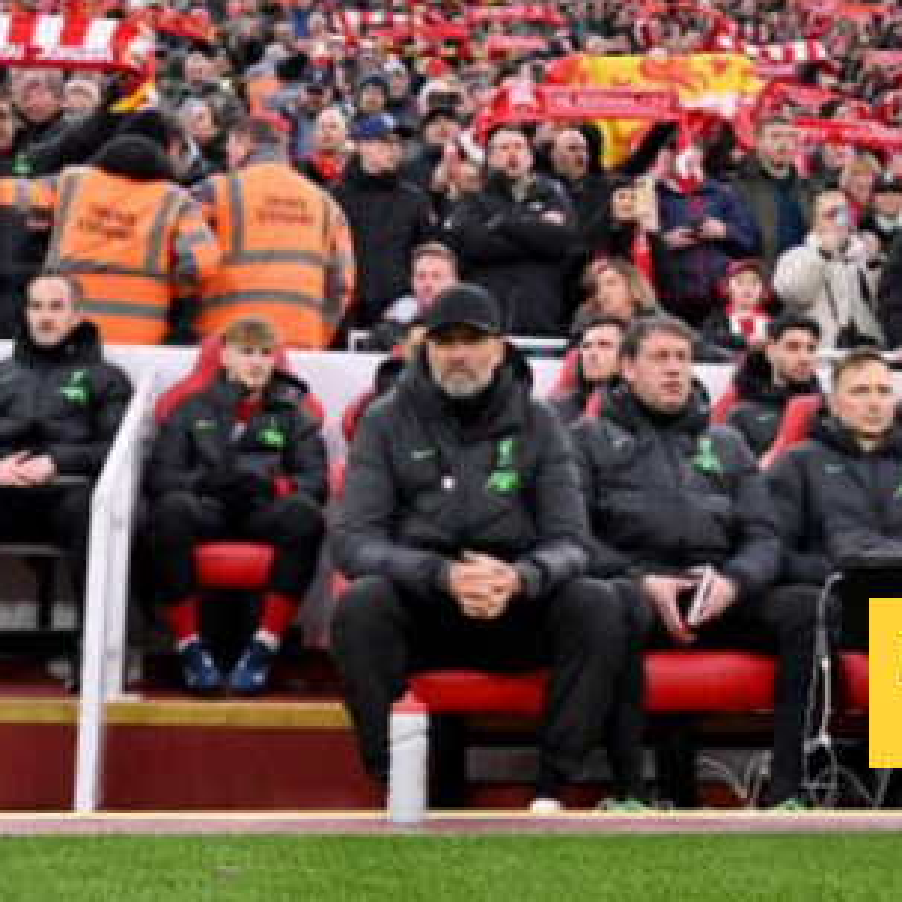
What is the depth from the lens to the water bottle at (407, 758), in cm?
417.2
